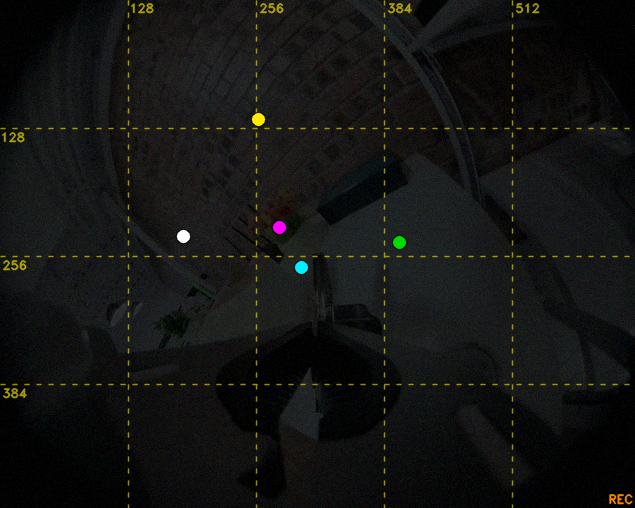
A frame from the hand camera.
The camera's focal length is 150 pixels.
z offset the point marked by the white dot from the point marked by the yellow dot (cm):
65.6
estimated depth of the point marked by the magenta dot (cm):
33.5
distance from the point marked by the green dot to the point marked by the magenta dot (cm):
24.9
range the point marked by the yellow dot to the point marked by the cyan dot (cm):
48.8
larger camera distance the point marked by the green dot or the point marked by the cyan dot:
point marked by the cyan dot
